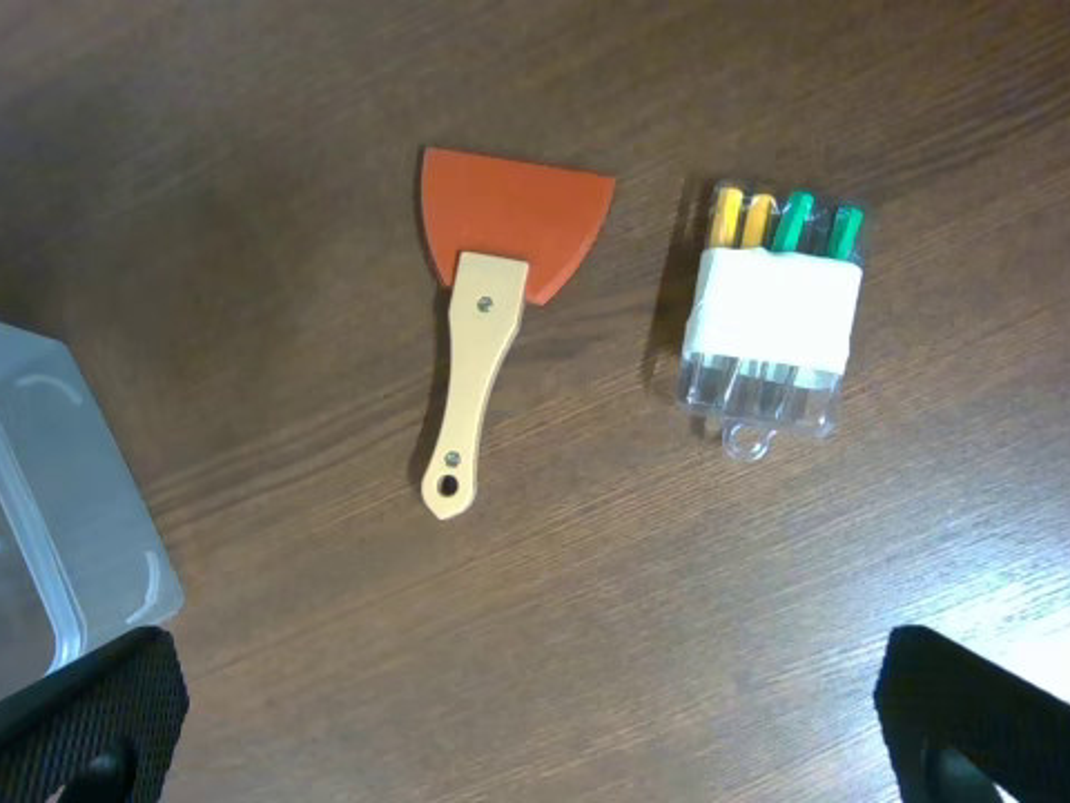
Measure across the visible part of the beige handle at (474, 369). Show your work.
Real size: about 12.8 cm
Edges: (447, 517), (495, 256)
Size in the image = sqrt((495 - 447)^2 + (517 - 256)^2) = 265 px
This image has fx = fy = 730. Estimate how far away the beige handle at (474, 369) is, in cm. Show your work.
Depth = focal length * real size / size in the image = 730 * 12.8 / 265 = 35.3 cm
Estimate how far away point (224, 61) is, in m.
0.399
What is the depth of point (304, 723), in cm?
36.3
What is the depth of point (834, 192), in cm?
35.4
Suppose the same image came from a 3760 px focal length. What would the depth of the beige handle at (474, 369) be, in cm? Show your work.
Depth = focal length * real size / size in the image = 3760 * 12.8 / 265 = 181.6 cm
